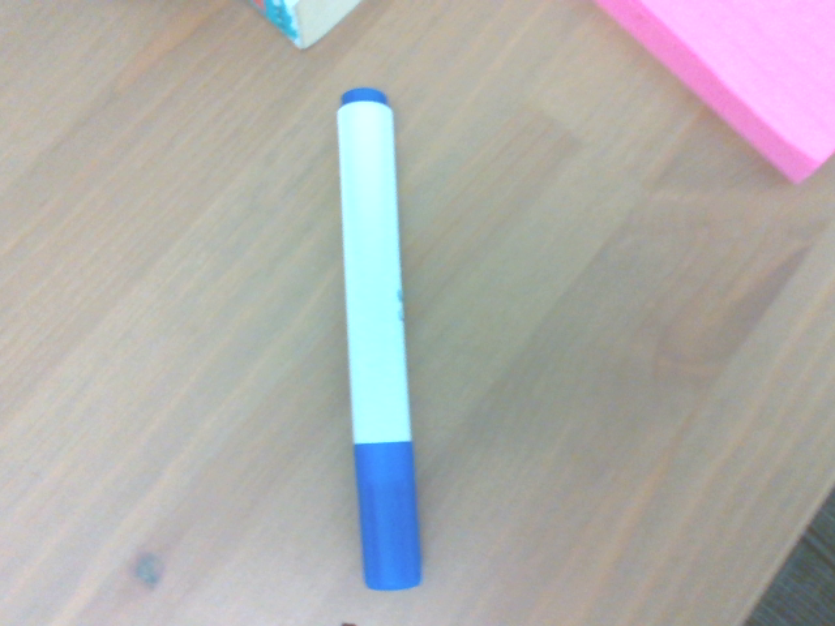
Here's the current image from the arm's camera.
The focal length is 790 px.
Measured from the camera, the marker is 208 millimetres away.
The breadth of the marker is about 15 millimetres.
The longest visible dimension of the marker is 132 millimetres.
